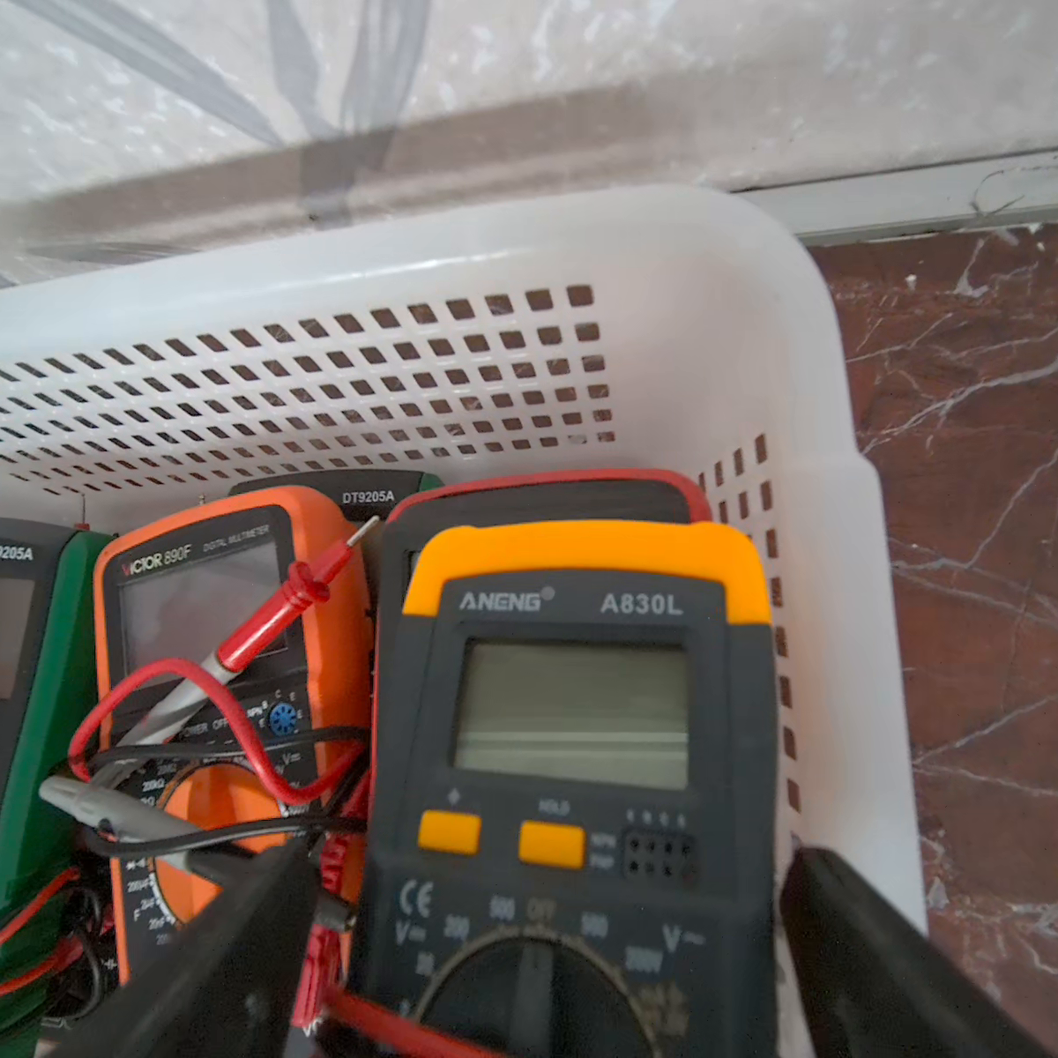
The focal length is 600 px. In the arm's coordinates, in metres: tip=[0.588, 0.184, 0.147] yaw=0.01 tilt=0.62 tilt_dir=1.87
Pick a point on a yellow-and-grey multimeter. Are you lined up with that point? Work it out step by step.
Yellow-and-grey multimeter: at (577, 712)
Going straight down, the gripper lands at: (545, 872)
Offset right in the picture ≈ 0.004 m
Offset up in the picture ≈ 0.023 m
Picture right, in the arm's axes = (cos(yaw), sin(yaw)) = (cos(0.01), sin(0.01)) = (1.000, 0.010)
Picture up, in the arm's axes = (-sin(yaw), cos(yaw)) = (-0.010, 1.000)
Move = offset right × picture right + offset up × picture up = 0.004 × (1.000, 0.010) + 0.023 × (-0.010, 1.000) = (0.004, 0.023) m
New position = tip + move = (0.588, 0.184) + (0.004, 0.023) = (0.592, 0.207) m
Distance to move = √(0.004² + 0.023²) = 0.023 m
Lined up (within 0.02 m)? 0.023 ≥ 0.02, so no
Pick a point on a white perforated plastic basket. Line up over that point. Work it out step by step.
White perforated plastic basket: at (357, 277)
Going straight down, the gripper lands at: (545, 872)
Offset right in the picture ≈ -0.055 m
Offset up in the picture ≈ 0.116 m
Picture right, in the arm's axes = (cos(yaw), sin(yaw)) = (cos(0.01), sin(0.01)) = (1.000, 0.010)
Picture up, in the arm's axes = (-sin(yaw), cos(yaw)) = (-0.010, 1.000)
Move = offset right × picture right + offset up × picture up = -0.055 × (1.000, 0.010) + 0.116 × (-0.010, 1.000) = (-0.056, 0.115) m
New position = tip + move = (0.588, 0.184) + (-0.056, 0.115) = (0.532, 0.299) m
Distance to move = √((-0.056)² + 0.115²) = 0.128 m
Lined up to begin with (within 0.02 m)? 0.128 ≥ 0.02, so no
